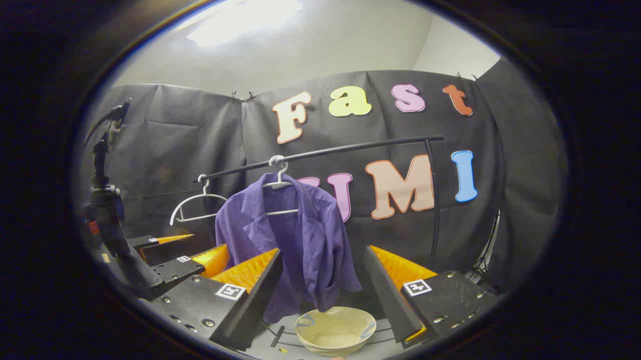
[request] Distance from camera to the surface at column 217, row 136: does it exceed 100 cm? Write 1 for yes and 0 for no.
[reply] 0
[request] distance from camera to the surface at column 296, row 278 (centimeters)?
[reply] around 46 cm
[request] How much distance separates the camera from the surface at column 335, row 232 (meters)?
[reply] around 0.49 m
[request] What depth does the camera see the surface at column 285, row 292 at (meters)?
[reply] around 0.41 m
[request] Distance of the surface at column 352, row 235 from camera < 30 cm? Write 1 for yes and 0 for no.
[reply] 0
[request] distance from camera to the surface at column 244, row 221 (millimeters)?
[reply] around 371 mm
